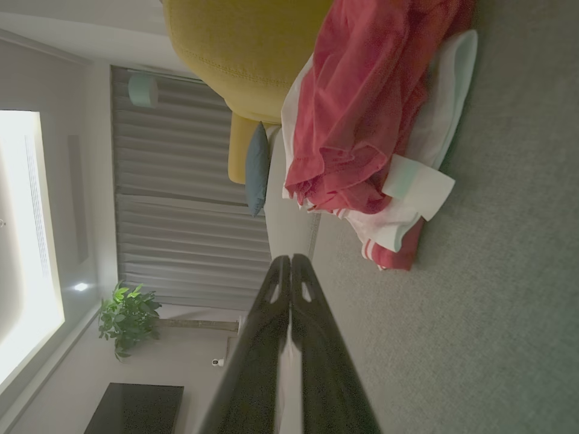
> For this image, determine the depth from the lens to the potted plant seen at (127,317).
3.33 m
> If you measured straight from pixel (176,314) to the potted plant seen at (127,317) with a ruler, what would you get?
0.76 m
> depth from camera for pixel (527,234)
0.13 m
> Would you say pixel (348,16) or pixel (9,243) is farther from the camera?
pixel (9,243)
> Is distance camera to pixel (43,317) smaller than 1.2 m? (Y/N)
N
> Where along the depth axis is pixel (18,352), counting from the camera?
2.46 m
